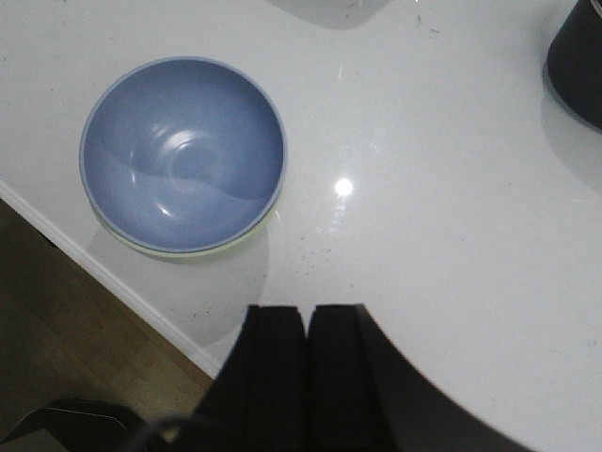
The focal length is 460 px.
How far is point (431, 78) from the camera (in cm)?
45.9
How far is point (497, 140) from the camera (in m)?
0.43
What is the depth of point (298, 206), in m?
0.38
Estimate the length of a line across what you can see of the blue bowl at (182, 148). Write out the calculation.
Actual size ≈ 13.4 cm
Opposite edges: (80, 155), (285, 155)
Apparent size = 285 - 80 = 205 px
